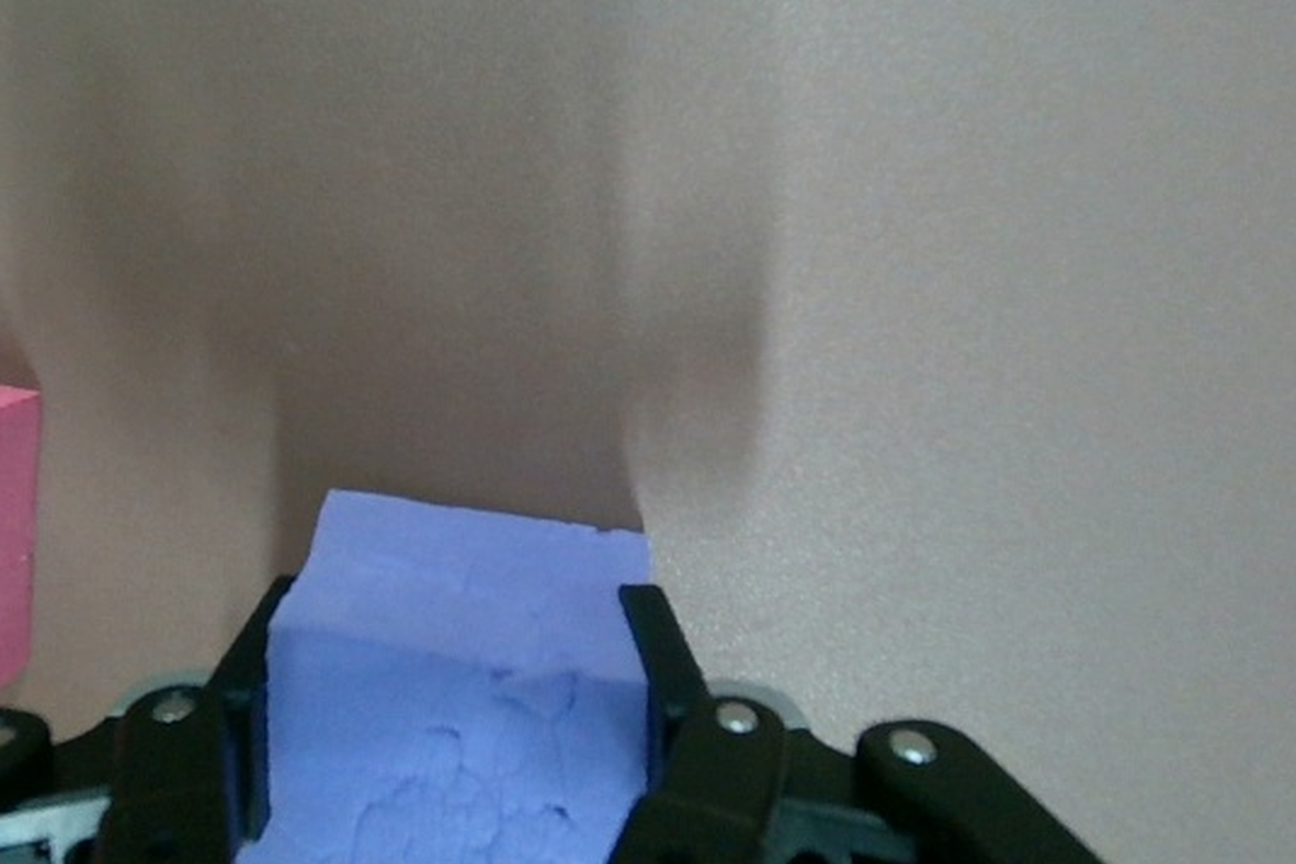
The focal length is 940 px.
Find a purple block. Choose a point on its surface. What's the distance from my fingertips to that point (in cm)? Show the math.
Where the fingertips would meet: pixel (470, 659), depth ≈ 16.4 cm
Purple block: pixel (452, 707), depth ≈ 12.3 cm
Forward = object depth - fingertip depth = 12.3 - 16.4 = -4.1 cm
Right of the fingertips ≈ 0.0 cm
Down from the fingertips ≈ -0.9 cm
Straight-line distance = sqrt(forward^2 + right^2 + down^2) = sqrt((-4.1)^2 + 0.0^2 + (-0.9)^2) = 4.2 cm
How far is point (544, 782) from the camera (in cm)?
12.3
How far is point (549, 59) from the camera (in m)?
0.175
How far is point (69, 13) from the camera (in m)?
0.181
